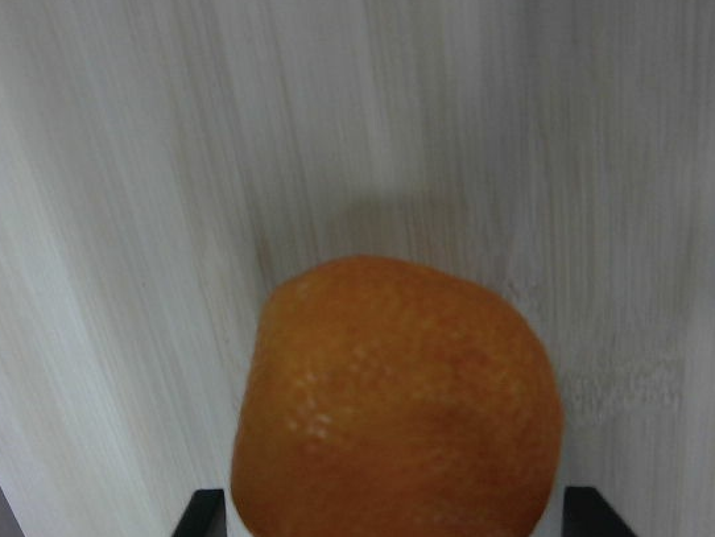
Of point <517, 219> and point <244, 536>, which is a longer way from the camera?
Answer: point <517, 219>
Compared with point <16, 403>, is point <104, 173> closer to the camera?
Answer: yes
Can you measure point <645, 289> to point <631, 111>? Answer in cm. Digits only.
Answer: 4.8
